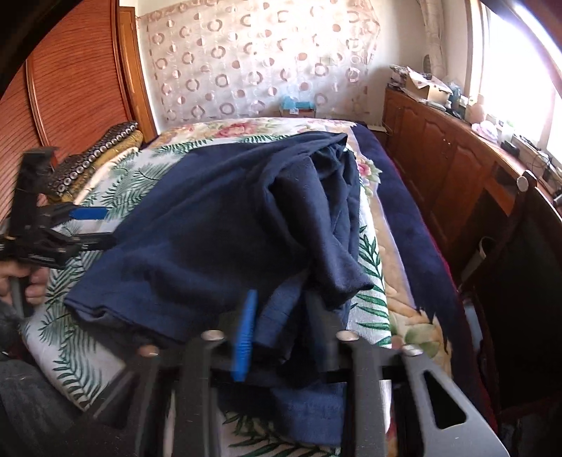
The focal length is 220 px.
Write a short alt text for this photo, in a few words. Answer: Dark blue cloth draped over leaf-patterned fabric
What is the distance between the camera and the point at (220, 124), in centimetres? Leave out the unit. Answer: 130
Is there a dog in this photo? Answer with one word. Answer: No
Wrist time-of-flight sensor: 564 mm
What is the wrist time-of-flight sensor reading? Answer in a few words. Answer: 564 mm
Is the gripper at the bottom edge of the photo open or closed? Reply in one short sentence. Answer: The gripper is open.
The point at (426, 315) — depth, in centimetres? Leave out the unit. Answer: 39
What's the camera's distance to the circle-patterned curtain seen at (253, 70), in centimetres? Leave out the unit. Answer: 155
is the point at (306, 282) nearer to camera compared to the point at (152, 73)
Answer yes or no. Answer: yes
